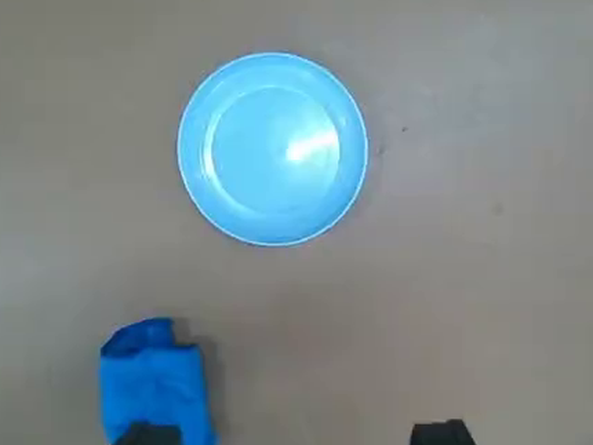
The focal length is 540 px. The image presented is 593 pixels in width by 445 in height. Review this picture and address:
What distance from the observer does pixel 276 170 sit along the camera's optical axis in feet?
1.904

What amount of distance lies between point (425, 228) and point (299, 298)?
16.0cm

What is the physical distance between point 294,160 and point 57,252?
287 millimetres

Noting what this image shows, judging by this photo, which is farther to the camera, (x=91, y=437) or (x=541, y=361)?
(x=91, y=437)

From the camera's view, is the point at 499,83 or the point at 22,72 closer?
the point at 499,83

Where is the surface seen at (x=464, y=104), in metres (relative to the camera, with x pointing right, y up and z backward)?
(0.179, 0.126, -0.567)

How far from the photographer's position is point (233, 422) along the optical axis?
61.9 cm

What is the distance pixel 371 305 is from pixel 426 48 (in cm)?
28.2

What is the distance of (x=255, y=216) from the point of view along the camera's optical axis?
584mm

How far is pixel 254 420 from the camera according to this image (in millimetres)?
617

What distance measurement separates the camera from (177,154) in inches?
23.44

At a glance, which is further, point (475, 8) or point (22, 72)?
point (22, 72)

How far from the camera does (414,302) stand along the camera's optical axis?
59.0cm

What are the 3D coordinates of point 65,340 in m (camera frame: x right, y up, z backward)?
(-0.266, -0.138, -0.624)

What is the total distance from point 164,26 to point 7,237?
291mm

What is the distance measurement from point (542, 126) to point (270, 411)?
1.449ft

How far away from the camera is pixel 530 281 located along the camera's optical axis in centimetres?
57.8

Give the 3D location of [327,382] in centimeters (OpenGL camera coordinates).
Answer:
(3.6, -18.6, -60.6)

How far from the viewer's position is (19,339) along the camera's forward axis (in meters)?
0.628

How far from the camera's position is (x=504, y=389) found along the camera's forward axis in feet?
1.940

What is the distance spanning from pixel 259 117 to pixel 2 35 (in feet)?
0.935
